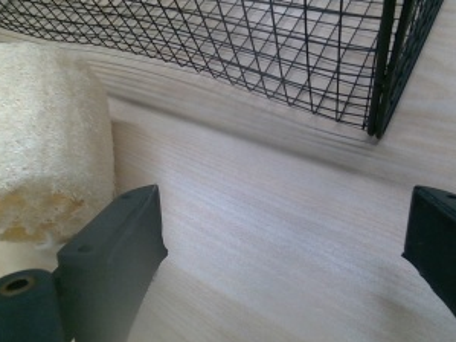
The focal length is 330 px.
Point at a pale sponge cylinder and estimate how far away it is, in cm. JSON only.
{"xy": [32, 168], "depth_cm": 12.0}
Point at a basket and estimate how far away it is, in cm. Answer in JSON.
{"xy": [321, 54], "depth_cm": 18.9}
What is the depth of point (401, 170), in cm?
14.6
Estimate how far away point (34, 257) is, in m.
0.17
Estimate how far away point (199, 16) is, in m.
0.22
